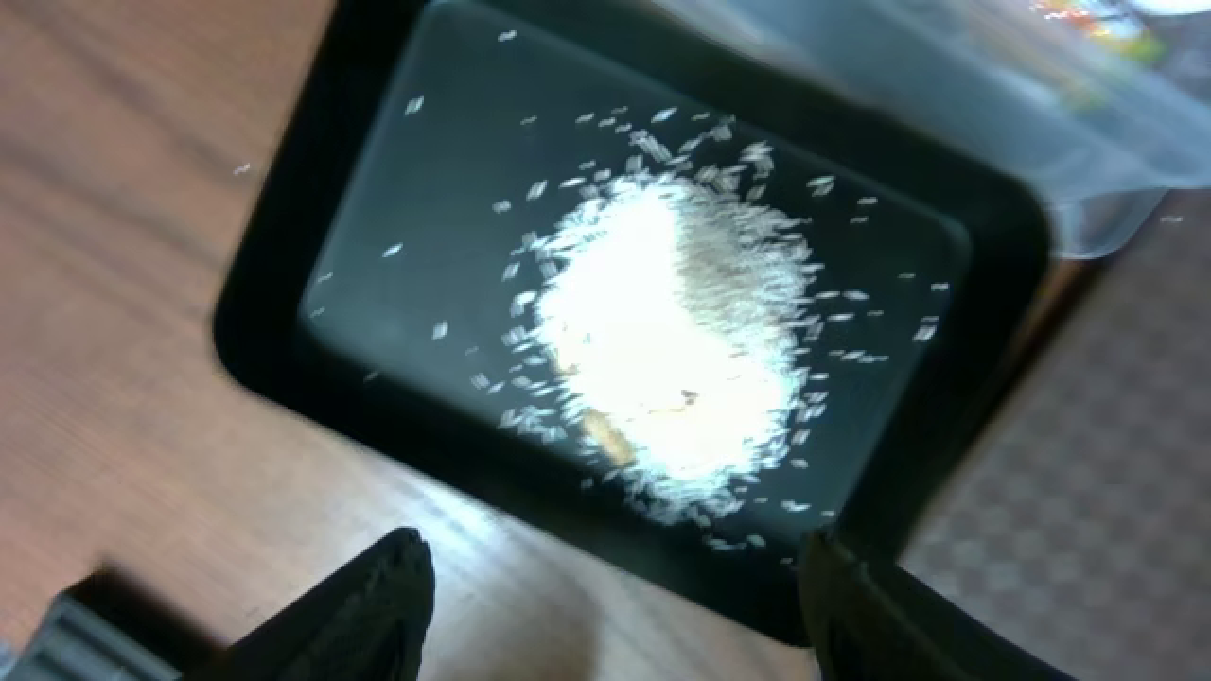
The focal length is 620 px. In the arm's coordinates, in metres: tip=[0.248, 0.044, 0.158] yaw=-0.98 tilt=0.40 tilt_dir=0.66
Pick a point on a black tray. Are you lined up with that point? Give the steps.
Black tray: at (388, 178)
Going straight down, the gripper lands at: (620, 400)
Error right in the picture ≈ -0.099 m
Error up in the picture ≈ 0.093 m
Picture right, in the arm's axes = (cos(yaw), sin(yaw)) = (cos(-0.98), sin(-0.98)) = (0.557, -0.830)
Picture up, in the arm's axes = (-sin(yaw), cos(yaw)) = (0.830, 0.557)
Move = error right × picture right + error up × picture up = -0.099 × (0.557, -0.830) + 0.093 × (0.830, 0.557) = (0.022, 0.134) m
Target = tip + move = (0.248, 0.044) + (0.022, 0.134) = (0.270, 0.178) m
Distance to move = √(0.022² + 0.134²) = 0.136 m
Lined up (within 0.02 m)? 0.136 ≥ 0.02, so no
